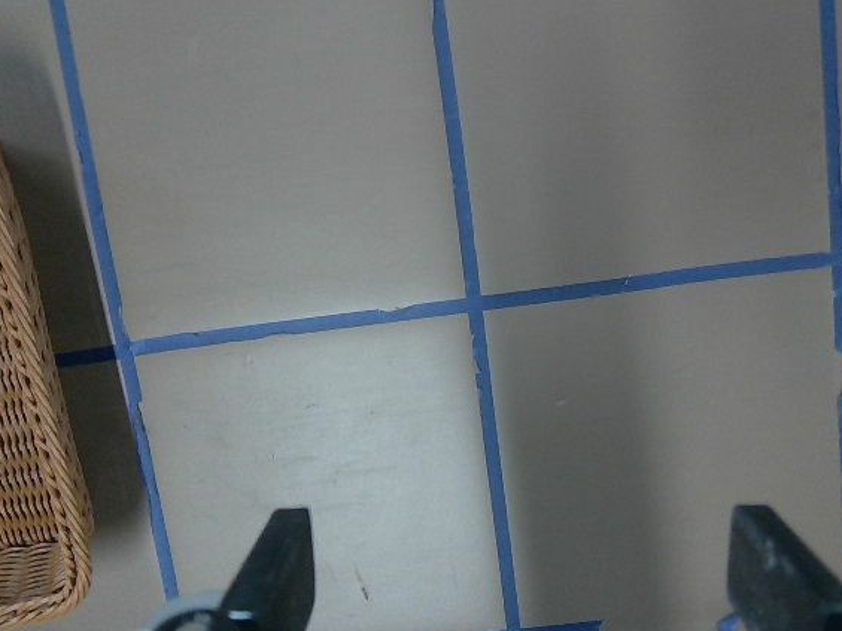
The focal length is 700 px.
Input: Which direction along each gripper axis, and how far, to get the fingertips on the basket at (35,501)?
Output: 12.1 in to the left, then 4.8 in down, then 11.0 in forward.
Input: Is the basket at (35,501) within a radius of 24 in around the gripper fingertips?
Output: Yes.
